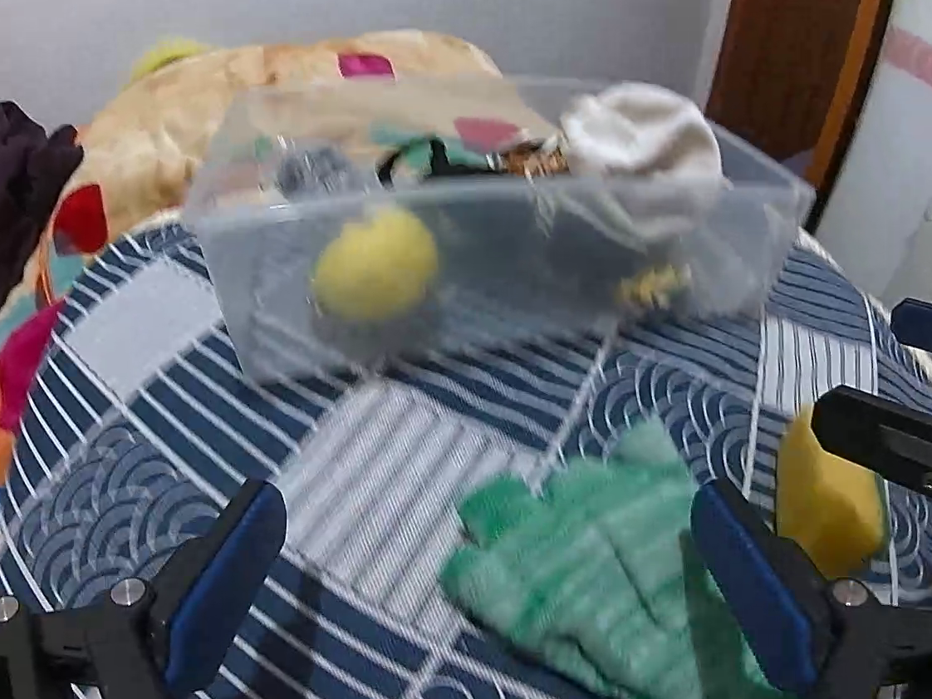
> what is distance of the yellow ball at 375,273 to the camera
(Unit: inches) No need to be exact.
6 inches
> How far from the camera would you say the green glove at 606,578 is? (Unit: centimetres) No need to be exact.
11 centimetres
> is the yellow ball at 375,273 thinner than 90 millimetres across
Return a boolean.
true
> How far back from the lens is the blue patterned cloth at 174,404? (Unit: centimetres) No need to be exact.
17 centimetres
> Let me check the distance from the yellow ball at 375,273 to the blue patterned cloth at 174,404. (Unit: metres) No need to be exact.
0.09 metres
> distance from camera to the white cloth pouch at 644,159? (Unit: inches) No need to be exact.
8 inches
